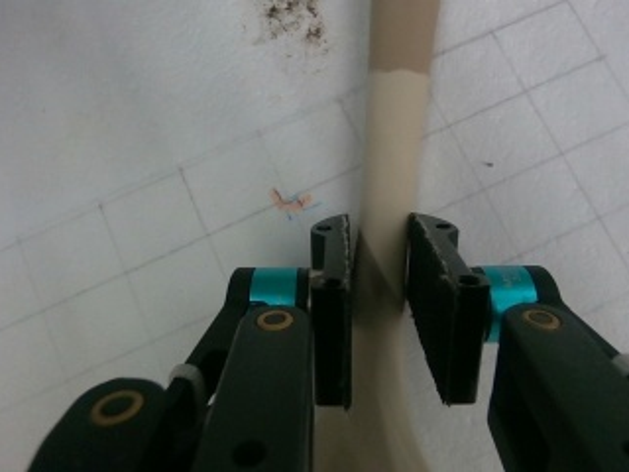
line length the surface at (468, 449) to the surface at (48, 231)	12.0cm.
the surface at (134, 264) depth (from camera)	11.3cm.
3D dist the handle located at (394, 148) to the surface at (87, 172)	8.2cm.
